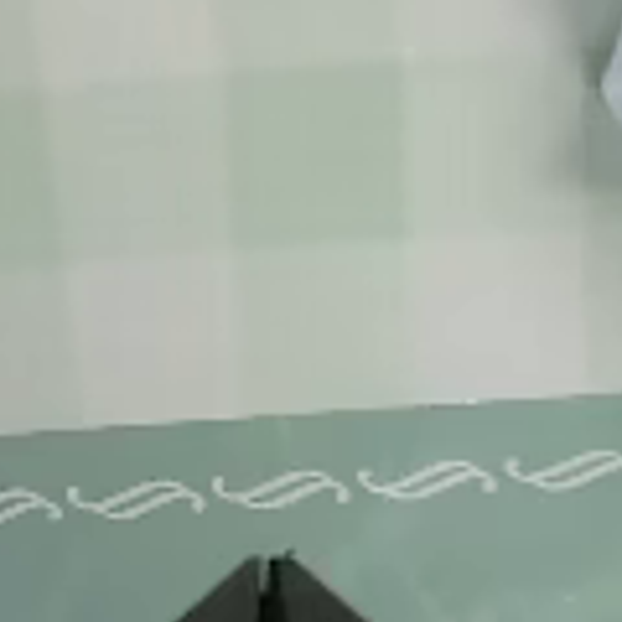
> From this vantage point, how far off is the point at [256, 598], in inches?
6.8 inches.
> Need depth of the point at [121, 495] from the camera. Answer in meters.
0.303 meters.
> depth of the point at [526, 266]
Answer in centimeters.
29.5 centimeters.
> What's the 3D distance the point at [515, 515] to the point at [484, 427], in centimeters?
2.6 centimeters.
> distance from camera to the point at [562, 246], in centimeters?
29.5 centimeters.
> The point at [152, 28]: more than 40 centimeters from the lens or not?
No.
